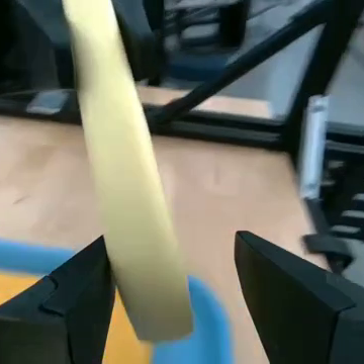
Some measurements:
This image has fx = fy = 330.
To aim straight at the utensil handle @ [124, 193], how far up or down in the tool frame should the gripper travel in metres? up by 0.024 meters
Please report the left/right offset of the utensil handle @ [124, 193] from the gripper. (Unit: metres) left by 0.015 meters
